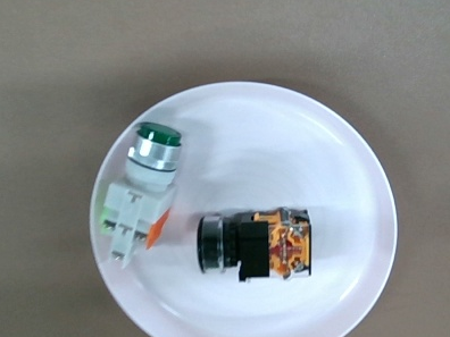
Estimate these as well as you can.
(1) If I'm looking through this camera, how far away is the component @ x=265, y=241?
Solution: 0.259m
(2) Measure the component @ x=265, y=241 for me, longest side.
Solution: 0.066m
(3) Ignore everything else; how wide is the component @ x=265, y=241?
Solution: 0.040m
